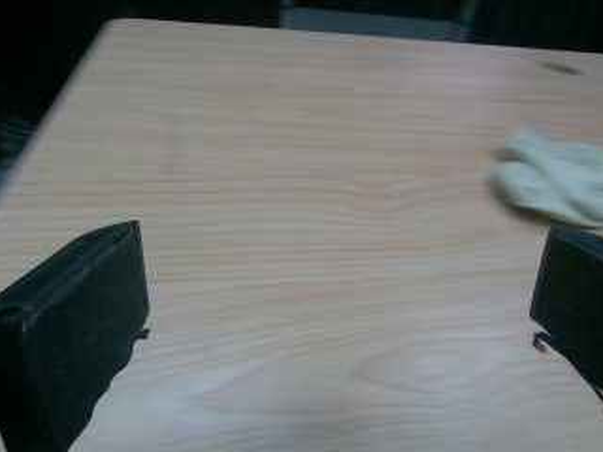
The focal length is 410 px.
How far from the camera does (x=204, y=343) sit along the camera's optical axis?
0.154 meters

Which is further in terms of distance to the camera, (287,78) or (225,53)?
(225,53)

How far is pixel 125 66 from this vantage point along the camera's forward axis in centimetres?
36.7

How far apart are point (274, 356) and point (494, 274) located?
4.67 inches

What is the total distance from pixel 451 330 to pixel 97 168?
20.7 centimetres

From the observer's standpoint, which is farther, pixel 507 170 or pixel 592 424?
pixel 507 170

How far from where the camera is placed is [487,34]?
162.9 cm

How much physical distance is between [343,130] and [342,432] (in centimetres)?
22.5

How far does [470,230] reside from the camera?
227 mm

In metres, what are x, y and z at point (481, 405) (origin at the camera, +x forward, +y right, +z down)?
(0.145, 0.064, 0.064)

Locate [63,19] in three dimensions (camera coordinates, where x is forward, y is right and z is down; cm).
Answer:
(109.2, -64.1, -55.5)

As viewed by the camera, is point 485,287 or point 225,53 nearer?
point 485,287

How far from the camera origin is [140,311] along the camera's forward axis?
0.275 ft

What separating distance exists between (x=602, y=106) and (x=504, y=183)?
0.275 meters

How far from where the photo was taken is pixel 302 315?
0.169 m

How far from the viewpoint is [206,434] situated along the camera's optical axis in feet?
0.420

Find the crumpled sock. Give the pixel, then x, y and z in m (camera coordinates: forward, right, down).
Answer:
(573, 179), at (0.265, 0.178, -0.030)

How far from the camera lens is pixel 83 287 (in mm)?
66
